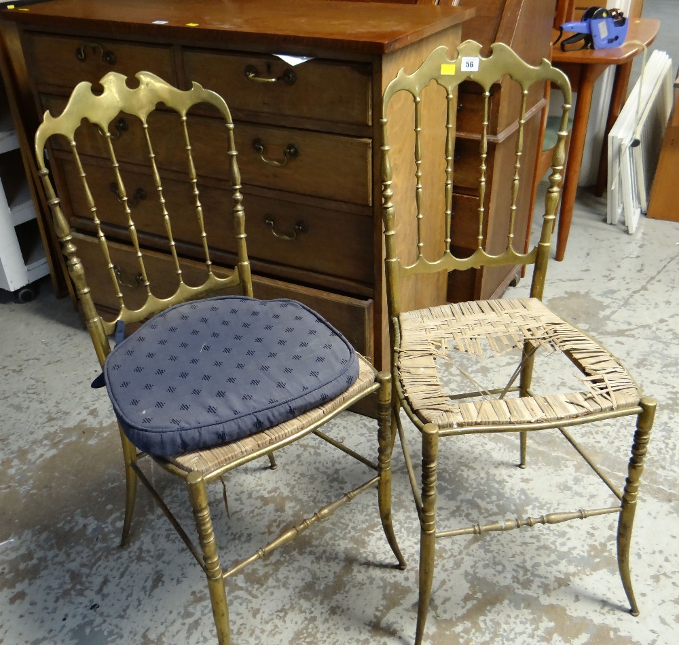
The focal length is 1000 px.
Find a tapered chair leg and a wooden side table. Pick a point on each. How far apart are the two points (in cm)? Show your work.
Tapered chair leg: at (631, 494), depth: about 156.6 cm
Wooden side table: at (584, 87), depth: about 243.4 cm
Offset in the image plane: about 85.7 cm
Depth offset = 243.4 - 156.6 = 86.8 cm
Straight-line distance = sqrt(offset in the image plane^2 + depth offset^2) = sqrt(85.7^2 + 86.8^2) = 122.0 cm
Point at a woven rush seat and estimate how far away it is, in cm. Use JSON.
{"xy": [504, 337], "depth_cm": 167.1}
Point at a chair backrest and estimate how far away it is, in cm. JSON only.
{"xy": [141, 208], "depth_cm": 217.5}
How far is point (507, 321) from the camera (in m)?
1.707
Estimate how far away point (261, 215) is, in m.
2.010
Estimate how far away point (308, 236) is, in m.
1.972
